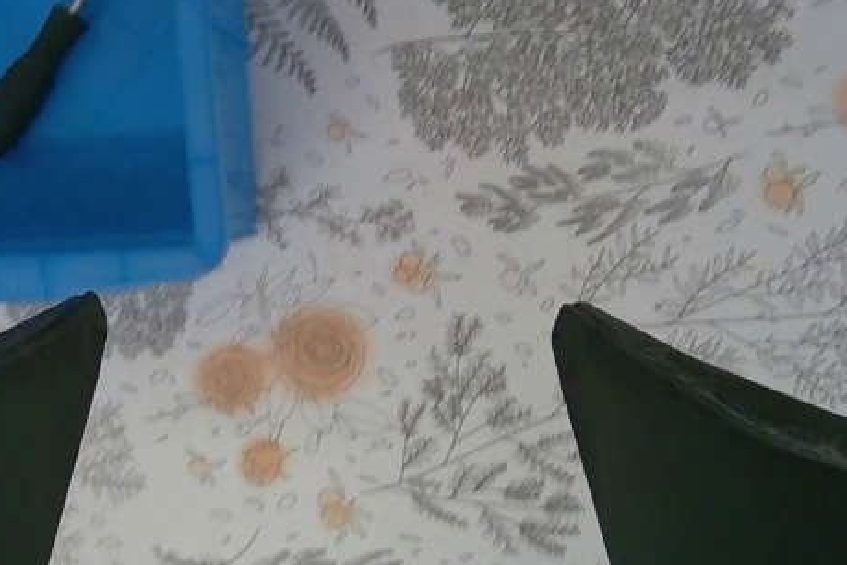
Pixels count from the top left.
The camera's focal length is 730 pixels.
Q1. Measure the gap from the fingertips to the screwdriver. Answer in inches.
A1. approximately 8.5 inches

